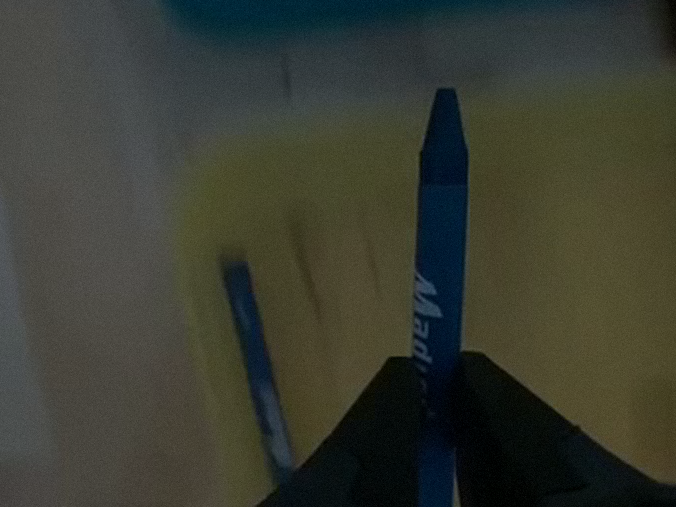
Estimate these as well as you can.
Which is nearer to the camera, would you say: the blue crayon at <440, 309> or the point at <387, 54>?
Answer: The blue crayon at <440, 309> is the nearer one.
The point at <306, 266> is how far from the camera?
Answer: About 7.8 inches.
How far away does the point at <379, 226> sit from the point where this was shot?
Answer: The camera is 8.0 inches from the point at <379, 226>.
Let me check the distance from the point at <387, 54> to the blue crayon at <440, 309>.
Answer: Around 5.4 inches.
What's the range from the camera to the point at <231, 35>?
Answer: Its depth is about 7.8 inches.
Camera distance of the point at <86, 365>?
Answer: Somewhere near 7.2 inches.
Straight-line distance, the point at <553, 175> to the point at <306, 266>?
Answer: Just about 3.5 inches.
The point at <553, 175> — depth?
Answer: Depth: 8.4 inches.
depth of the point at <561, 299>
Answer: Estimated at 8.3 inches.
